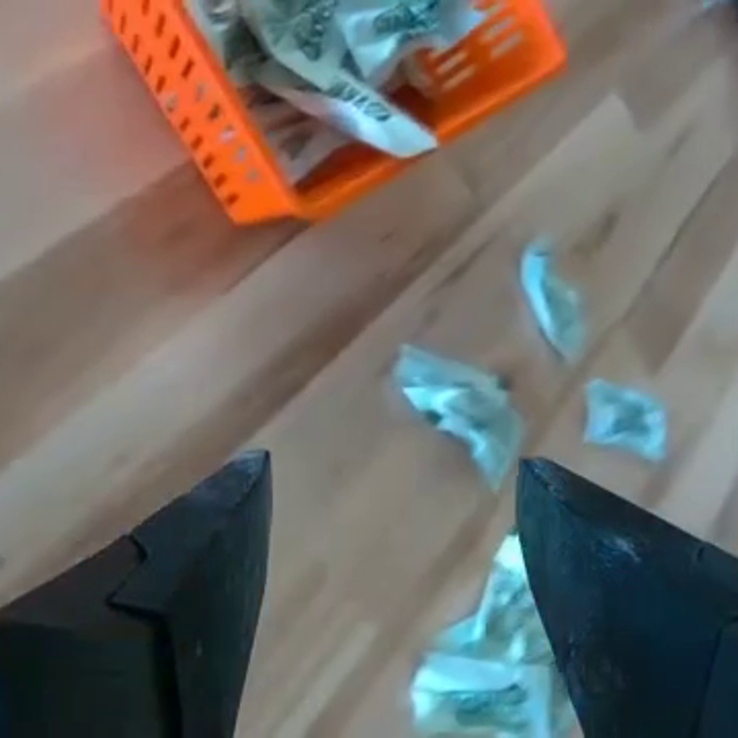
> What translation, sideways and vertical only, points the jaws at the orange bin seen at 509,54? A rough figure will do.
6 centimeters to the right / 9 centimeters up
> If we only count the gripper's forward direction, how far is the orange bin seen at 509,54 from the fingertips? A rough figure will do.
~20 centimeters
